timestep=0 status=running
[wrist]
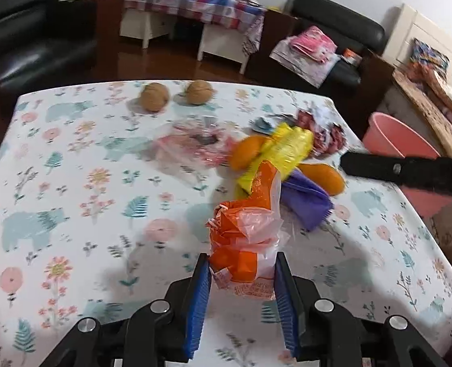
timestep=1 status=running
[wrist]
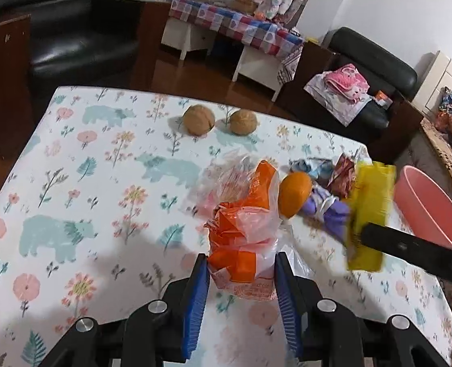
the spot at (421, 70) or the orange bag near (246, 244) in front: The orange bag near (246, 244)
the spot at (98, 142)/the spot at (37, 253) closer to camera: The spot at (37, 253)
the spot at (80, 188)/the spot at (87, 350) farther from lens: The spot at (80, 188)
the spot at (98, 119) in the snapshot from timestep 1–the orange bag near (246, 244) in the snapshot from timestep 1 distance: 25 cm
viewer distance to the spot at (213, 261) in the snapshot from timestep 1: 11 cm
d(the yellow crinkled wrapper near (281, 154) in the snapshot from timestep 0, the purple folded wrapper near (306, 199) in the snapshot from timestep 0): 5 cm
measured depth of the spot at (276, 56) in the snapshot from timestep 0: 143 cm
